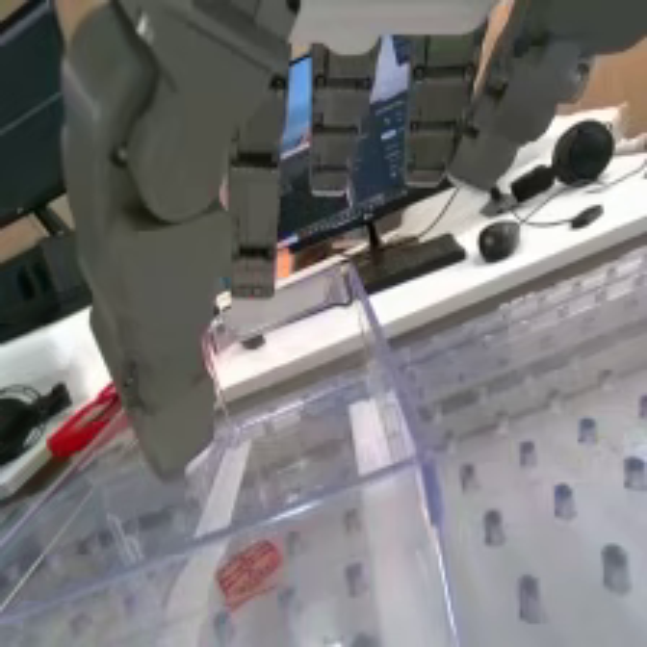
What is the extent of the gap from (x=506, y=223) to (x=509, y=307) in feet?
1.366

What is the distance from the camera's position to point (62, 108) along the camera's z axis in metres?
0.951

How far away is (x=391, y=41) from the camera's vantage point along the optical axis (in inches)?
34.56

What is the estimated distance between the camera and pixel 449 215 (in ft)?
3.573

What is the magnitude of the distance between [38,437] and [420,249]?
2.551 ft

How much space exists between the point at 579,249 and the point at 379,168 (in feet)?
1.505

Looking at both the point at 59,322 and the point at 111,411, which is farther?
the point at 59,322

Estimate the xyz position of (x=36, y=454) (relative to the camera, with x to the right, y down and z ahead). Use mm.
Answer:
(-490, 168, 659)

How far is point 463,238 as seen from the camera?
2.733 feet

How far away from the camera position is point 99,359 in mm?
916

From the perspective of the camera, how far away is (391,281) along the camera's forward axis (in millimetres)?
732

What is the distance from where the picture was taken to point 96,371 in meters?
0.900

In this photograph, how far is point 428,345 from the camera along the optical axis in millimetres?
282

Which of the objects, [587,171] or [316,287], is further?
[587,171]

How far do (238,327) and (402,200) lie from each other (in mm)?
712

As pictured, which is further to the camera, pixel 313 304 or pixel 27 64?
pixel 27 64

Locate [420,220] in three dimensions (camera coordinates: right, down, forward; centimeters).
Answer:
(26.4, -21.8, 113.2)

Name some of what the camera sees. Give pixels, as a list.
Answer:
- clear container [420, 469]
